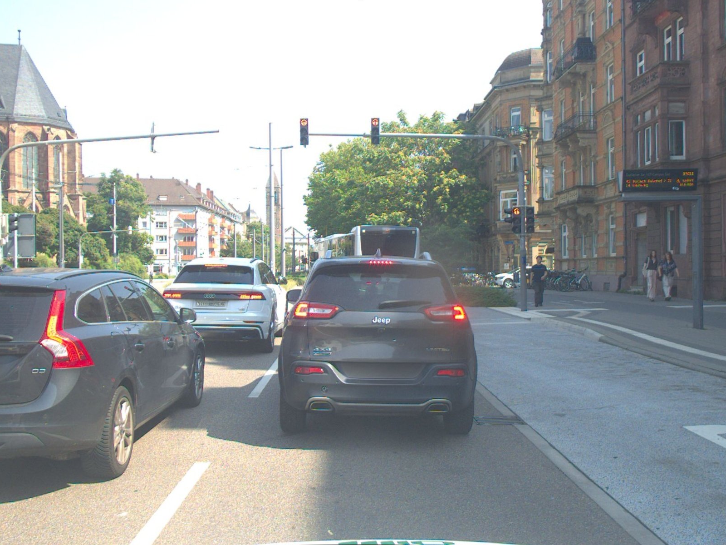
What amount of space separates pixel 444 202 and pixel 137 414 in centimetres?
6503

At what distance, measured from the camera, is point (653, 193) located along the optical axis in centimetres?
1597

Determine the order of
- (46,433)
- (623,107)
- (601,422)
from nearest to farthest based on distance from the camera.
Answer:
(46,433)
(601,422)
(623,107)

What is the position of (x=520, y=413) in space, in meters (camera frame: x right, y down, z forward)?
(1.71, 1.47, 8.00)

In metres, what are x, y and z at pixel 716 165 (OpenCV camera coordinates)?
(12.89, -3.71, 26.81)

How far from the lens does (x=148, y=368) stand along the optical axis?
235 inches

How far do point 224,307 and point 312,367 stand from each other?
6755 mm

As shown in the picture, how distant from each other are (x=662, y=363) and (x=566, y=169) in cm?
3505

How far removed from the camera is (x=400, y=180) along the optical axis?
61948 millimetres

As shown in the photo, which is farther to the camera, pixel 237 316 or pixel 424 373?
pixel 237 316

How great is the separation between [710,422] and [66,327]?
229 inches

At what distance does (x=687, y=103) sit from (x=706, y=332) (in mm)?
16283

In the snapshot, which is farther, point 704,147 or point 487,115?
point 487,115

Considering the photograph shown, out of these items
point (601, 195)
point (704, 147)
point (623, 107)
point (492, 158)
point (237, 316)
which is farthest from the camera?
point (492, 158)

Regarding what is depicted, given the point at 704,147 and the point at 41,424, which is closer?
the point at 41,424

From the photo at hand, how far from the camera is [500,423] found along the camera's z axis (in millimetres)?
7399

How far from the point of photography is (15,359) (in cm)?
462

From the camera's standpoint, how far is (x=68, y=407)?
470 centimetres

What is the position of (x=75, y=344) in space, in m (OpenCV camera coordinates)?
(-1.86, 0.44, 4.73)

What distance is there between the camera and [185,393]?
24.5ft

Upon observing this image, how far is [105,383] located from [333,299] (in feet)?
6.76

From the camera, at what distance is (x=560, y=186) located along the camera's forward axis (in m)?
45.7

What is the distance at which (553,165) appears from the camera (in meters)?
47.2
